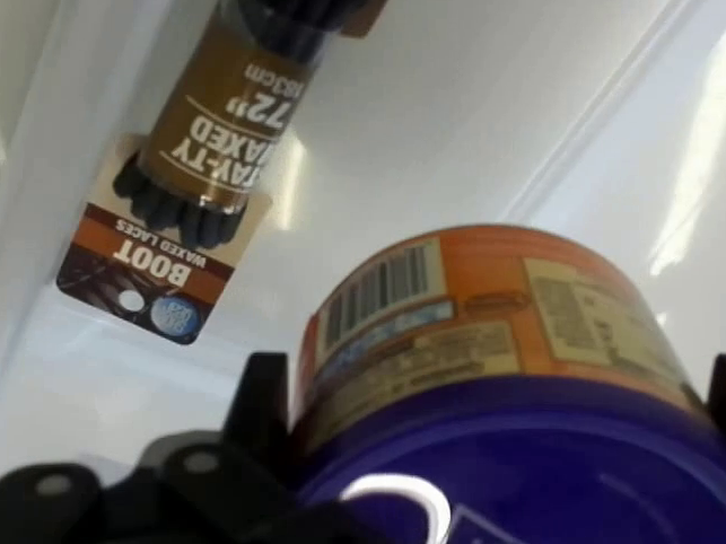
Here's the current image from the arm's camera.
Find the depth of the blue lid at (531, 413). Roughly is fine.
Looks like 12 cm.
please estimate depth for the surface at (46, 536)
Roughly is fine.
It's roughly 10 cm from the lens.
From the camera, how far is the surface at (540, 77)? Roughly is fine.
Estimated at 25 cm.
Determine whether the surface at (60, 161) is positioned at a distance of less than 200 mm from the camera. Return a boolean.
false
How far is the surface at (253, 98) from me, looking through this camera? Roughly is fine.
Close to 22 cm.
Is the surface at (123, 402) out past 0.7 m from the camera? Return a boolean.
false
